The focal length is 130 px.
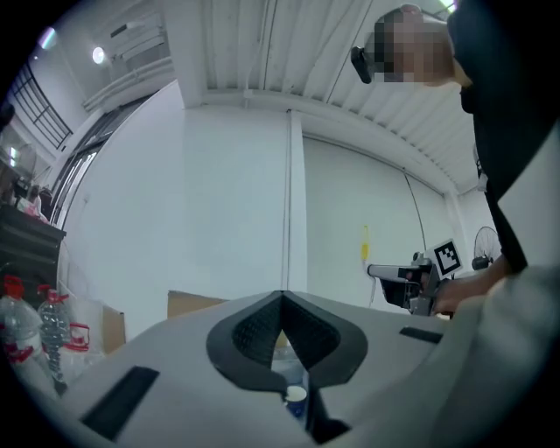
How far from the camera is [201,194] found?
73.1cm

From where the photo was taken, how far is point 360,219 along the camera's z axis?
3.594 ft

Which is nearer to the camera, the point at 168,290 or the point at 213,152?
the point at 168,290

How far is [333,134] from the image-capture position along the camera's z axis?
4.399 ft

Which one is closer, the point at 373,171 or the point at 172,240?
the point at 172,240

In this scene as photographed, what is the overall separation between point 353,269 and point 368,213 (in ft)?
1.879

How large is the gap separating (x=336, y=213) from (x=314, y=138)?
938 mm

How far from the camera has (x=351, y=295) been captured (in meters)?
0.865

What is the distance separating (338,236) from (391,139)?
1.665 metres

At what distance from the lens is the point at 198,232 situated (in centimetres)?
65.9

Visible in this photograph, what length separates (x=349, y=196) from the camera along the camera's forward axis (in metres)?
1.153

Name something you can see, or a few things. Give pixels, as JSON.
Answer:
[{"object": "cup", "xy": [295, 395]}]

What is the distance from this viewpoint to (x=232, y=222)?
71.0cm

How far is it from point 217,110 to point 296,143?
0.938 m

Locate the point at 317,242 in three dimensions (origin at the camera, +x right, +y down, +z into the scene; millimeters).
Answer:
(280, 138, 948)

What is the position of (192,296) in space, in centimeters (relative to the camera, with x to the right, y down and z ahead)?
(-42.3, 35.4, 53.2)

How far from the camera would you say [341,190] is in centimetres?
115.7

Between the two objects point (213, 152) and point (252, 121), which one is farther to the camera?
point (252, 121)
